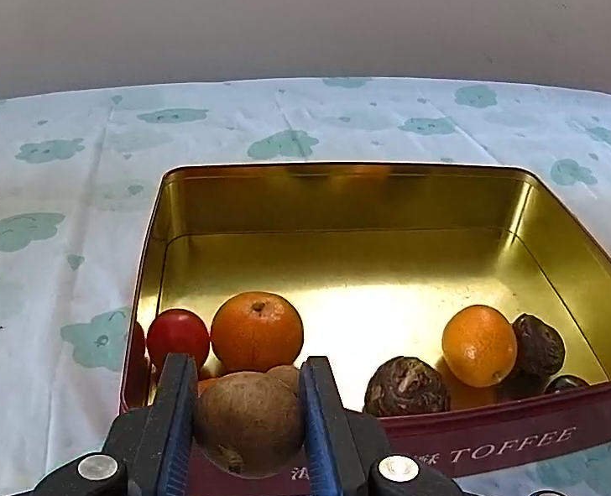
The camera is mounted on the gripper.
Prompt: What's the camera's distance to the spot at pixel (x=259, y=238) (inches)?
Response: 12.7

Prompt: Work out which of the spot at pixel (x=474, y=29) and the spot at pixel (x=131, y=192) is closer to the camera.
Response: spot at pixel (x=131, y=192)

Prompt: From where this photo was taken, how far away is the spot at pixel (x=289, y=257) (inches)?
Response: 12.3

